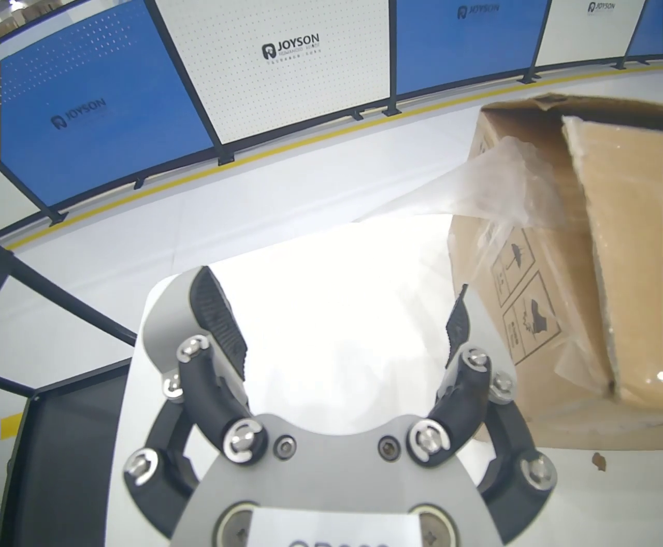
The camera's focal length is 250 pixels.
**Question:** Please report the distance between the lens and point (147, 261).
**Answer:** 140.5 cm

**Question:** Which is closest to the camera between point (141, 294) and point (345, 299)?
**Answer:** point (345, 299)

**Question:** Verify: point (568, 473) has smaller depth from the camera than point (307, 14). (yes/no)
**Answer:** yes

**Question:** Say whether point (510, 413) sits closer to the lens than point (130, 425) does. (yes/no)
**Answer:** yes

